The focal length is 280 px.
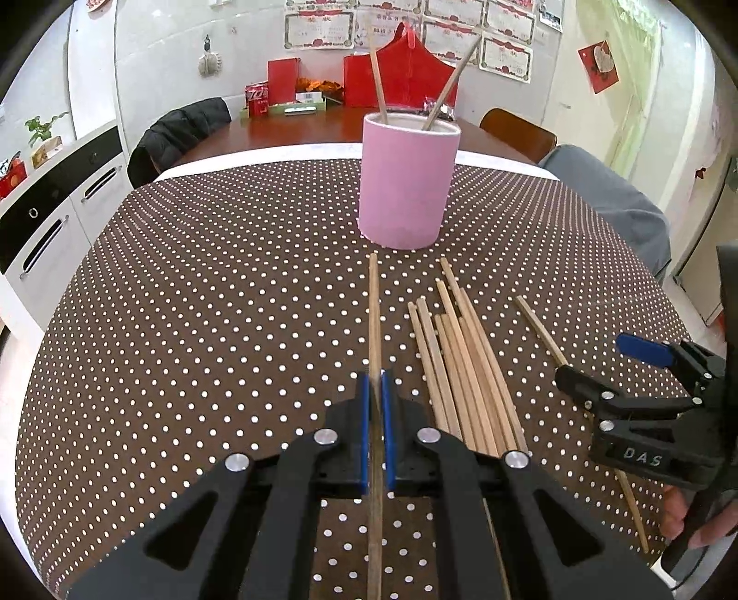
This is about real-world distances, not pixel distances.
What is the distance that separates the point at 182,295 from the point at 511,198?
424mm

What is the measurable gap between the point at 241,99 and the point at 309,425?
127.7 centimetres

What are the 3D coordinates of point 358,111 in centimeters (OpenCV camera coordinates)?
(-4.1, -62.9, 74.8)

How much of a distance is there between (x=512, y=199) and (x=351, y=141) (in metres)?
0.310

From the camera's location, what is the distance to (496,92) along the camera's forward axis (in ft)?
3.083

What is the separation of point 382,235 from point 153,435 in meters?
0.238

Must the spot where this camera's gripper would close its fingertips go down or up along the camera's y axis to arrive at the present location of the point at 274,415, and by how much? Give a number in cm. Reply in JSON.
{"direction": "down", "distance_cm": 2.5}

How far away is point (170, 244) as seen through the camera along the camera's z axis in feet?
0.787

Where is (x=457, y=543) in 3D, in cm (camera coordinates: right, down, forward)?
(1.6, 4.4, 3.8)

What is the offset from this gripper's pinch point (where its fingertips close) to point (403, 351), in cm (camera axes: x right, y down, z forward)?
(2.1, -0.7, 5.1)

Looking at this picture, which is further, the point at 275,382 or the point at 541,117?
the point at 541,117

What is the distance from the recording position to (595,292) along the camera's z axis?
0.784ft

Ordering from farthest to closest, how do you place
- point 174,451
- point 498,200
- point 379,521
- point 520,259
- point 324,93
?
point 324,93, point 498,200, point 520,259, point 174,451, point 379,521

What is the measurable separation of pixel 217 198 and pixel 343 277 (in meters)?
0.225

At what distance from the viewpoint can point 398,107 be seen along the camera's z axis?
82.2 centimetres

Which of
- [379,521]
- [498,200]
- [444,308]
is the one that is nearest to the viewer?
[379,521]

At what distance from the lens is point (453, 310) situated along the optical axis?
0.201m

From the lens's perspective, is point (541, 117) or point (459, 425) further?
point (541, 117)

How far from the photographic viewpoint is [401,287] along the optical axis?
0.219 metres

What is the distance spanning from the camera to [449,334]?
0.616 ft

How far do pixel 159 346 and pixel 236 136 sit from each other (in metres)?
0.593

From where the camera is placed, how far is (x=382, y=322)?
0.197m

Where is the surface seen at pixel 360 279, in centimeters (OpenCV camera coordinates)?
(-0.9, -2.3, 22.2)

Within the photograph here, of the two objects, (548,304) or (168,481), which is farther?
(548,304)

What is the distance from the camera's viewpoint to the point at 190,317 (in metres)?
0.186

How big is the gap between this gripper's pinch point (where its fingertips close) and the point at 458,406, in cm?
6.0

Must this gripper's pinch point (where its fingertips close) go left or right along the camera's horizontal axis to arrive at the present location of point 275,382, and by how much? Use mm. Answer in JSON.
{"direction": "left", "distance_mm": 58}
